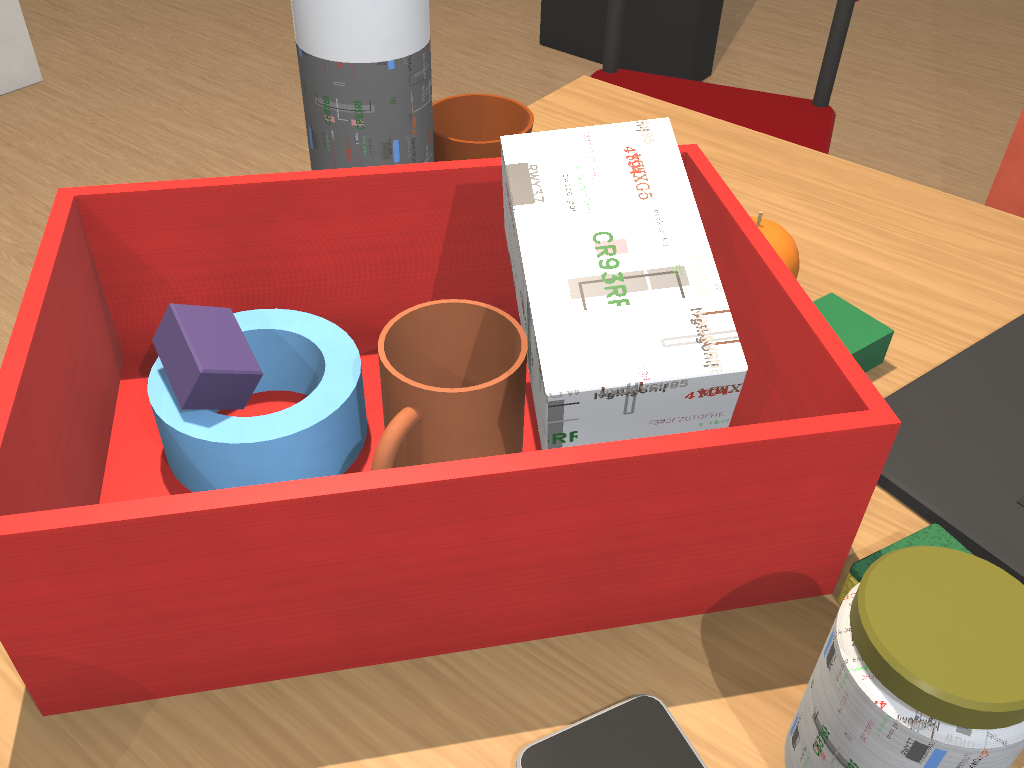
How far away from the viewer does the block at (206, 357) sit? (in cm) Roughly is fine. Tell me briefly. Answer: Estimated at 49 centimetres.
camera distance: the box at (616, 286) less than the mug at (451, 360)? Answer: Yes.
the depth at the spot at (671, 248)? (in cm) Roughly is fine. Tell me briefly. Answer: Around 45 centimetres.
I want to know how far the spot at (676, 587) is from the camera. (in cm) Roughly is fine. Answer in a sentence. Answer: It's about 45 centimetres away.
